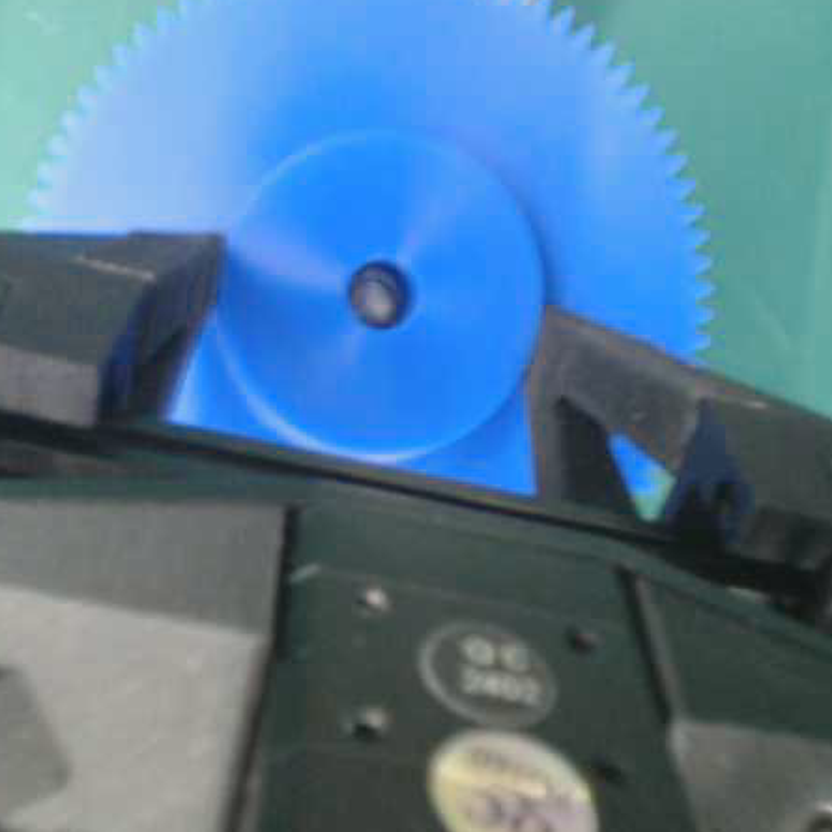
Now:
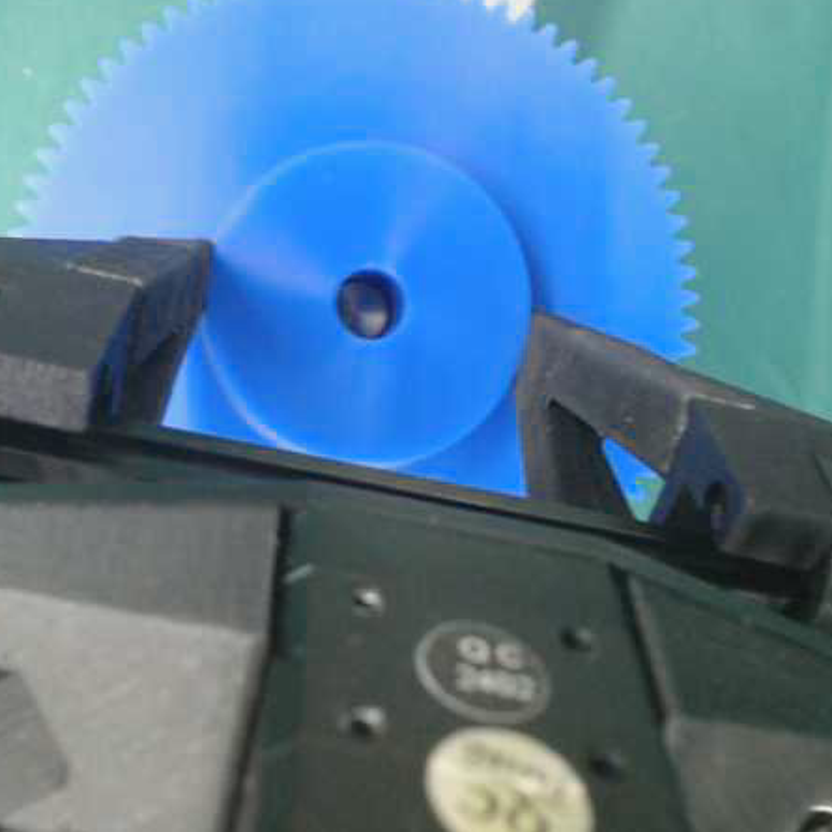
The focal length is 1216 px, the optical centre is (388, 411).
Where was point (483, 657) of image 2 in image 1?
moved
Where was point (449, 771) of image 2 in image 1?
moved
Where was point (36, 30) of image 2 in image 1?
[43, 15]
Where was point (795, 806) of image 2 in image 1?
moved
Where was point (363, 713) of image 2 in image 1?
moved
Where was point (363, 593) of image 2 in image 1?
moved
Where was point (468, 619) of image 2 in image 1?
moved
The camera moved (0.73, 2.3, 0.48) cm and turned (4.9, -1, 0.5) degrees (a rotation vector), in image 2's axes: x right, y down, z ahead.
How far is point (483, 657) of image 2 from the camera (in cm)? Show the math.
In image 1: it moved, so can't triangulate
Depth ≈ 8.7 cm
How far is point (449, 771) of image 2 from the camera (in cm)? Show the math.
In image 1: it moved, so can't triangulate
Depth ≈ 7.7 cm
